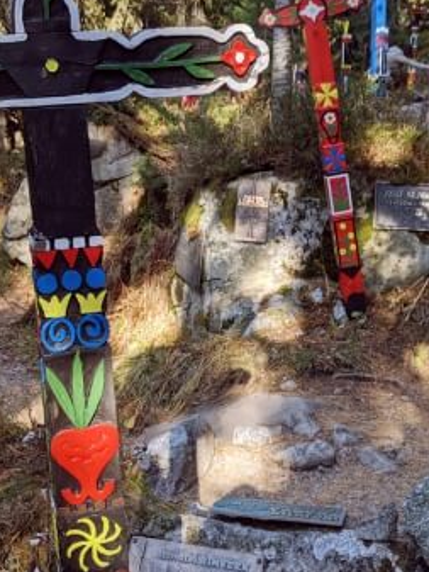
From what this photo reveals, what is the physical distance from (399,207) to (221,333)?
6.63 ft

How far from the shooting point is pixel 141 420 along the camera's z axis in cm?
620

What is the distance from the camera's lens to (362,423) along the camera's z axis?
5.68m

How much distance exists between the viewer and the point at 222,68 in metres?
2.59

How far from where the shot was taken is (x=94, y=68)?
2492 mm

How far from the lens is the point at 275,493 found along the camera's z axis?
484 centimetres

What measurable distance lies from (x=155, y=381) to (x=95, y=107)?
219 inches

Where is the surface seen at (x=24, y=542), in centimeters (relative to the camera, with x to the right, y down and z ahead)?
(-107, 143, 434)

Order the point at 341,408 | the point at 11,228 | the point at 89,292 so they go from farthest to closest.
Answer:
the point at 11,228, the point at 341,408, the point at 89,292

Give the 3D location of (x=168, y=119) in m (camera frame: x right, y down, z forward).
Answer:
(-0.64, -2.34, 10.67)

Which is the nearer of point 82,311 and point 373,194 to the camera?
point 82,311

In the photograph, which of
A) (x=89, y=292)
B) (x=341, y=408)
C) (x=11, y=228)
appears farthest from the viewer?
(x=11, y=228)

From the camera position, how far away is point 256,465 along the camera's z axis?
16.8 ft

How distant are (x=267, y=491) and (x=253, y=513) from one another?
21.5 inches

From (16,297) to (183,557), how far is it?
669 centimetres

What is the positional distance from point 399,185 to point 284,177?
3.56ft

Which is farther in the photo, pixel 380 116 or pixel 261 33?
pixel 261 33

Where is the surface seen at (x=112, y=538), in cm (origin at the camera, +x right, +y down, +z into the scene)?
(-35, 86, 263)

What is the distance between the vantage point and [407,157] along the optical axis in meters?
7.24

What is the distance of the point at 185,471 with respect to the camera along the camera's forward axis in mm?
5072

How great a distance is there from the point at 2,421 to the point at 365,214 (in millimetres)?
3774

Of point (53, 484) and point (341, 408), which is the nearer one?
point (53, 484)

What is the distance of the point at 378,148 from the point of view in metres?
7.28
